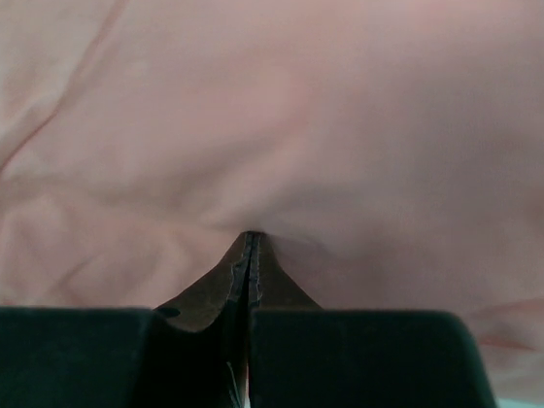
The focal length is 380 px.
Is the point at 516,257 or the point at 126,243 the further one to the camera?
the point at 126,243

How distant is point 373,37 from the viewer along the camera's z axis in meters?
0.116

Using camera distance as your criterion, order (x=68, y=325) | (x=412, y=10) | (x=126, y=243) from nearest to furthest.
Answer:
(x=68, y=325) < (x=412, y=10) < (x=126, y=243)

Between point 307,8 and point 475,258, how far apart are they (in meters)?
0.103

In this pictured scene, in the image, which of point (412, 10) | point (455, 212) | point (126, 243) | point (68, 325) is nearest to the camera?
point (68, 325)

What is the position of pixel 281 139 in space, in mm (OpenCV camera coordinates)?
(3, -22, 130)

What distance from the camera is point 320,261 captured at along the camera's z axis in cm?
14.5

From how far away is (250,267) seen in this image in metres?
0.106

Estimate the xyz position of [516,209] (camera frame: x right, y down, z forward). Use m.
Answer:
(0.082, 0.002, 0.129)

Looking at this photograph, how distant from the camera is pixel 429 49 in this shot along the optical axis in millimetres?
113

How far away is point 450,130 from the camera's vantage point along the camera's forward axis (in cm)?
12.1

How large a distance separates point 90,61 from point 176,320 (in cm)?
11.0

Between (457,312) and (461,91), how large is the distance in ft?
0.255

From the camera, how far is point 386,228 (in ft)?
0.443

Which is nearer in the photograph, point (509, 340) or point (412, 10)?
point (412, 10)

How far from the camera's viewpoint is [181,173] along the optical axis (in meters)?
0.137

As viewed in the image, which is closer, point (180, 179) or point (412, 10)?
point (412, 10)

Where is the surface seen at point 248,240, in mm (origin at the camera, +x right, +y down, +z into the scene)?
(-8, 13, 134)

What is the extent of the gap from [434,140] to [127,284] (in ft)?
0.422

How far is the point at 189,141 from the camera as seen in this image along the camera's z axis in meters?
0.133

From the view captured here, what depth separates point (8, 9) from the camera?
130 millimetres

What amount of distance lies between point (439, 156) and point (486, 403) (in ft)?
0.350

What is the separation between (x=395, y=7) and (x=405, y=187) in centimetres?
5.6
